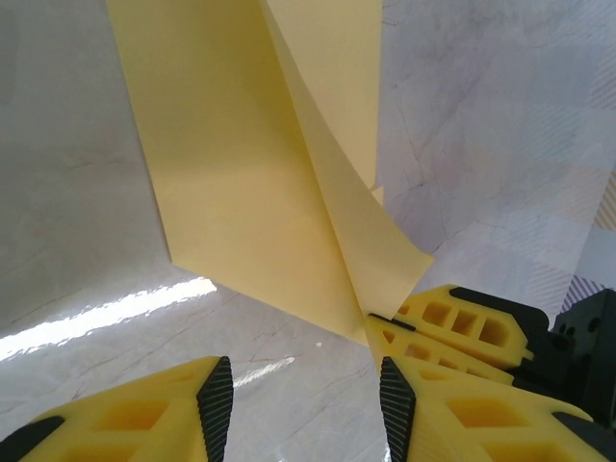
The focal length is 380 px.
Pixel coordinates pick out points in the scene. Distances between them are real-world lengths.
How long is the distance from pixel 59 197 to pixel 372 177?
12.0 centimetres

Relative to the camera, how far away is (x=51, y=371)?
4.05 inches

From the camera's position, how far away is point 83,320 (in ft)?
0.342

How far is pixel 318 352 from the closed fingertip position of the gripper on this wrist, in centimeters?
9.5

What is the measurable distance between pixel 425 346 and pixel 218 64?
130 mm

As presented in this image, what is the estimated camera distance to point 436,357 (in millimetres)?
151

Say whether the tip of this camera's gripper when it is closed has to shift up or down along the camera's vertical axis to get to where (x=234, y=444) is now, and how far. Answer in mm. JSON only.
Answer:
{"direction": "down", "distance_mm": 58}

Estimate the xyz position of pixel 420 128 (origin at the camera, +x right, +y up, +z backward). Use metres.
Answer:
(0.057, 0.050, -0.181)

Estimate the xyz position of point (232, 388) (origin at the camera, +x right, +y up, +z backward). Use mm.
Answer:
(-18, -39, -94)

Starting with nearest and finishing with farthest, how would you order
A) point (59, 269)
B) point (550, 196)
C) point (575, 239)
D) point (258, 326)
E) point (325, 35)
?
point (59, 269) → point (325, 35) → point (258, 326) → point (550, 196) → point (575, 239)

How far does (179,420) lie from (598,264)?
28.90 inches

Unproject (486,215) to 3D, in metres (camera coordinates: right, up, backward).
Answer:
(0.132, 0.012, -0.269)

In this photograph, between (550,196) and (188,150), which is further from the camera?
(550,196)

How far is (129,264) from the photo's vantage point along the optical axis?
0.108 metres

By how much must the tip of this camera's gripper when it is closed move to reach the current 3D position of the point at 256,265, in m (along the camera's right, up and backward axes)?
(-0.018, 0.023, -0.047)

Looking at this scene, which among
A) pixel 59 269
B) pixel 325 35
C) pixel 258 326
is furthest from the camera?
pixel 258 326

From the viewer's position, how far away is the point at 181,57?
9.9 centimetres

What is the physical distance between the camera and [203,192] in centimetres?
11.6

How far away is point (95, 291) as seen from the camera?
0.104 meters

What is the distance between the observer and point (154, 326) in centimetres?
12.0

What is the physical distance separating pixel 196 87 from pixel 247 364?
4.21 inches

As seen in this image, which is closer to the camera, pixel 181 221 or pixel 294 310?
pixel 181 221

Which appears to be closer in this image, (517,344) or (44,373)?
(44,373)

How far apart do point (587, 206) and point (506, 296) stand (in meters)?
0.227

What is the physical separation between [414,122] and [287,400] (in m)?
0.145

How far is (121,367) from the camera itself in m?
0.117

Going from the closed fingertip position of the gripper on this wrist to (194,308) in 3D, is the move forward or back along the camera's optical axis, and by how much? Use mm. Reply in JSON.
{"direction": "forward", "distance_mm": 35}
